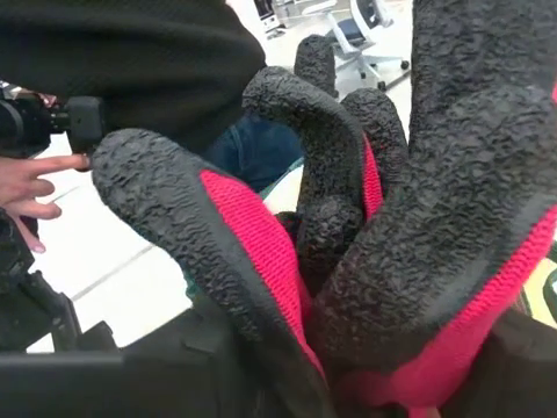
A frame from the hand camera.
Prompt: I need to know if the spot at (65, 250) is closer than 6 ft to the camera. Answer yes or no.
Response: No

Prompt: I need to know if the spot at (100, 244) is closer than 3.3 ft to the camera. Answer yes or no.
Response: No

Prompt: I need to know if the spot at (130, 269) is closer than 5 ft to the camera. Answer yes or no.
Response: No

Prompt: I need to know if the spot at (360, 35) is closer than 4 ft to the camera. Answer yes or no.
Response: No

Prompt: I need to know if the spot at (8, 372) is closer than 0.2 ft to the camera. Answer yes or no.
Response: Yes

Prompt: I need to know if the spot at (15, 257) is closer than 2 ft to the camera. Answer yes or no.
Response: Yes

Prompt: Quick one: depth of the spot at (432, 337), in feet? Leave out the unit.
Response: 0.2

